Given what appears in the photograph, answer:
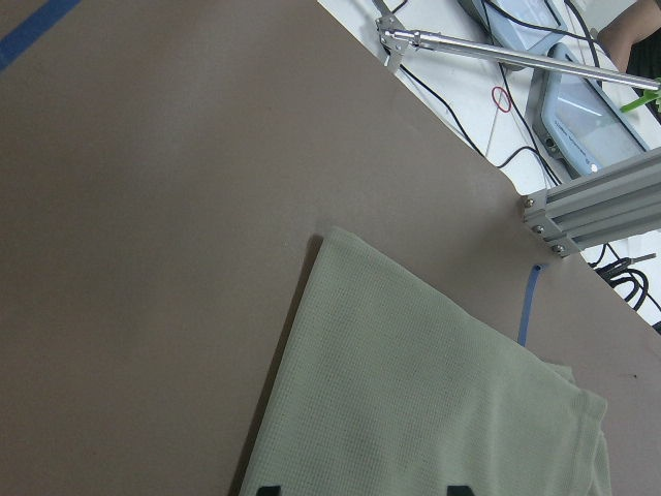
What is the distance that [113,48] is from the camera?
263 mm

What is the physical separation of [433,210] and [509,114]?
0.405 m

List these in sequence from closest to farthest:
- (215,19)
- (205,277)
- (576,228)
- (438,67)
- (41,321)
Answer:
(41,321), (205,277), (215,19), (576,228), (438,67)

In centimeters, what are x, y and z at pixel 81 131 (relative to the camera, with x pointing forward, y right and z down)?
(24.1, -12.6, -6.0)

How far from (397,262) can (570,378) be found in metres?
0.217

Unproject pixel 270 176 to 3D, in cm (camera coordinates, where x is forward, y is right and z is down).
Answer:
(30.1, -3.8, -4.7)

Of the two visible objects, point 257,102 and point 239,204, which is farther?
point 257,102

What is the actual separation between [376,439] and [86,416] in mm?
164

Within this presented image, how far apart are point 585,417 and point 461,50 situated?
1.479 feet

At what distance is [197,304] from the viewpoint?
25.2cm

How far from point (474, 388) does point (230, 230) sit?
214mm

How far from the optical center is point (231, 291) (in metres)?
0.265

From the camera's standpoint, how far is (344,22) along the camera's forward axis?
21.44 inches

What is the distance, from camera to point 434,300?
354 mm

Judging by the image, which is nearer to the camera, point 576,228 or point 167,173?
point 167,173

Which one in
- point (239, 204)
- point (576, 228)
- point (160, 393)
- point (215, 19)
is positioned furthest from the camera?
point (576, 228)

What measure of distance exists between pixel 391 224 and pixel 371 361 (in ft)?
0.335

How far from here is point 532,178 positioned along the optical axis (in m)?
0.692

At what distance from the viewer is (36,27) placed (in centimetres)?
24.2

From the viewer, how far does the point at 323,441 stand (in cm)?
27.1

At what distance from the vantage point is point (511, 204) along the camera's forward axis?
0.444 metres

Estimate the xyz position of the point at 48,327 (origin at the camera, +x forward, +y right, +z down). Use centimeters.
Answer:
(21.0, -12.4, 3.3)

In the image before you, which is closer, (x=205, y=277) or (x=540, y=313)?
(x=205, y=277)
